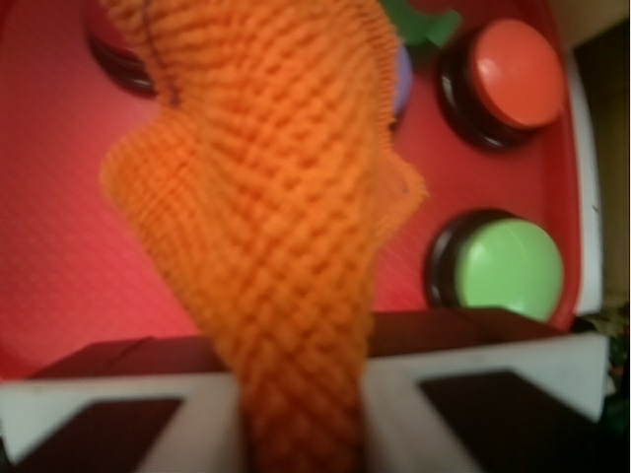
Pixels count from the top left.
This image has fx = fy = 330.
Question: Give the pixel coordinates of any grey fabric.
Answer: I'd need a view that shows the grey fabric, and this one doesn't.

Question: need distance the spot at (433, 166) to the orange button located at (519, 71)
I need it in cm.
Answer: 7.5 centimeters

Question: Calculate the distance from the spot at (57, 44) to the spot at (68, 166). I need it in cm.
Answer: 7.7 centimeters

